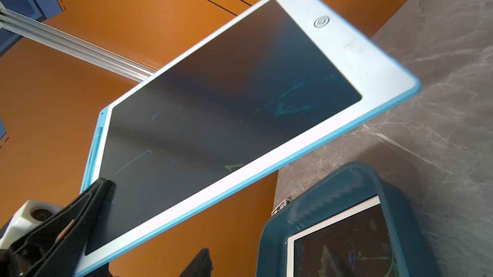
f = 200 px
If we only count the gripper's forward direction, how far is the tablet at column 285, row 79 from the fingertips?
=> Approx. 0.093 m
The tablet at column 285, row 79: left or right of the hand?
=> Right
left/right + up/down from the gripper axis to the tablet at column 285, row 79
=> 0.013 m right, 0.065 m up
